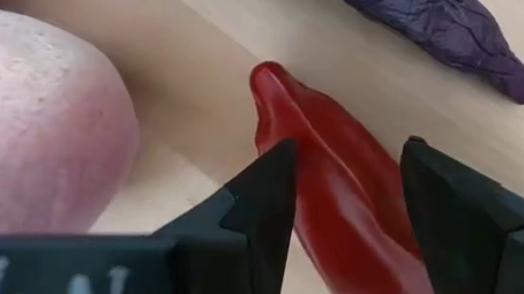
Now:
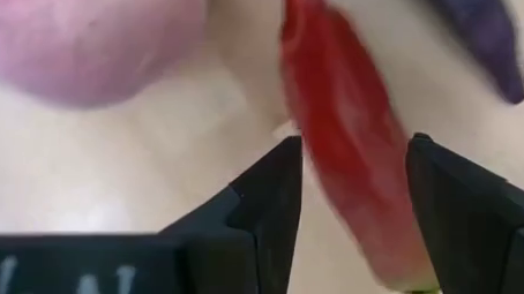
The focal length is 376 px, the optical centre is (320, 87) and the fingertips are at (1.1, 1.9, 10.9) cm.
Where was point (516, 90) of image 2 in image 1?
[520, 84]
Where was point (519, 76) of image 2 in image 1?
[516, 68]
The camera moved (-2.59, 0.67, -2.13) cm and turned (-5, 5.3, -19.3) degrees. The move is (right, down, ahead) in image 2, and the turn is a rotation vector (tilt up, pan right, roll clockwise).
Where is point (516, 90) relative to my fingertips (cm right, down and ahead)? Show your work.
Same point in image 1: (520, 84)
Lens distortion: small
With the camera's turn undone = (520, 84) rotated by (5, -5.3, 19.3) degrees = (473, 110)
Shift in x = 473 - 516 = -43 px
Pixels from centre = 473 - 320 = 153 px
Depth = (focal length * move right - pixels from centre * move ahead) / shift = (376 * (-2.59) - 153 * (-2.13)) / (-43) = (-973.84 - (-325.89)) / (-43) = -647.95 / (-43) = 15.1 cm
Right of the camera = (x - centre x) * depth / focal length = (516 - 320) * 15.1 / 376 = 7.9 cm
Down from the camera = (y - centre y) * depth / focal length = (90 - 87) * 15.1 / 376 = 0.1 cm
From the fingertips = (right, down, depth) - fingertips = (7.9, 0.1, 15.1) - (1.1, 1.9, 10.9) = (6.8, -1.8, 4.2) cm
Would closing now pinch that exact spot? no
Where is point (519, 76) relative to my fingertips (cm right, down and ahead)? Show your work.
Same point in image 1: (516, 68)
Lens distortion: small
With the camera's turn undone = (516, 68) rotated by (5, -5.3, 19.3) degrees = (475, 95)
Shift in x = 475 - 519 = -44 px
Pixels from centre = 475 - 320 = 155 px
Depth = (focal length * move right - pixels from centre * move ahead) / shift = (376 * (-2.59) - 155 * (-2.13)) / (-44) = (-973.84 - (-330.15)) / (-44) = -643.69 / (-44) = 14.6 cm
Right of the camera = (x - centre x) * depth / focal length = (519 - 320) * 14.6 / 376 = 7.7 cm
Down from the camera = (y - centre y) * depth / focal length = (76 - 87) * 14.6 / 376 = -0.4 cm
From the fingertips = (right, down, depth) - fingertips = (7.7, -0.4, 14.6) - (1.1, 1.9, 10.9) = (6.6, -2.3, 3.7) cm
Would closing now pinch that exact spot? no
